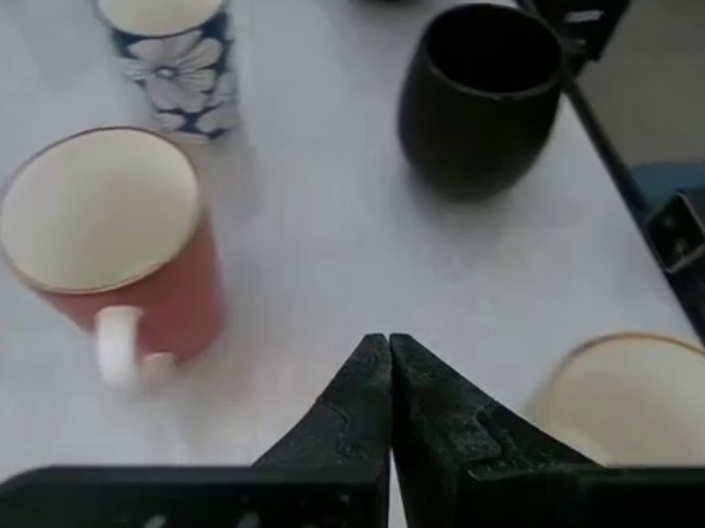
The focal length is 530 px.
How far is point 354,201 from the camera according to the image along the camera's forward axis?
1.283 ft

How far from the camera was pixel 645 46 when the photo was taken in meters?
1.639

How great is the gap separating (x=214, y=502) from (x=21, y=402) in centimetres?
33.5

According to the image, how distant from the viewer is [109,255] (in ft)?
0.739

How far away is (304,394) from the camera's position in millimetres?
315

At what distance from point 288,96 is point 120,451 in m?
0.302

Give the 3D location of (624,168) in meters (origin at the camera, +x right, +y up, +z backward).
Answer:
(0.214, 0.075, -0.416)

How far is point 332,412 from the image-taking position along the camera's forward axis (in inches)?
2.74

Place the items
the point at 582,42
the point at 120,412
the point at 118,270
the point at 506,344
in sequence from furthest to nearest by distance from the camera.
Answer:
the point at 582,42
the point at 506,344
the point at 120,412
the point at 118,270

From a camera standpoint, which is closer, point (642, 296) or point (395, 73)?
point (642, 296)

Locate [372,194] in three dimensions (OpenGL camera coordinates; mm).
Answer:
(15, 52, -394)

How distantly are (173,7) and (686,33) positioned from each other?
1874 millimetres

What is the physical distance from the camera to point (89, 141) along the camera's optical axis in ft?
0.837

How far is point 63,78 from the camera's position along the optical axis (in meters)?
0.442

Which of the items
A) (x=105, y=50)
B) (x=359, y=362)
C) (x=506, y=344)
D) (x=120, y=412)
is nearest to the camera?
(x=359, y=362)

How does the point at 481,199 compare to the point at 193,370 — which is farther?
the point at 481,199

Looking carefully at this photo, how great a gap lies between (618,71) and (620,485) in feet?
5.960

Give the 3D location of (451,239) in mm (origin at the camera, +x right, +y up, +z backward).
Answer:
(71, 17, -377)

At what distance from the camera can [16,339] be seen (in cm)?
32.4

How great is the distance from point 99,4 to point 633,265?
1.307 ft

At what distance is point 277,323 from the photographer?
13.32 inches

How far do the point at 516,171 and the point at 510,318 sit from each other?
0.096 meters

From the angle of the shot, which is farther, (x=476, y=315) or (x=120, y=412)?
(x=476, y=315)
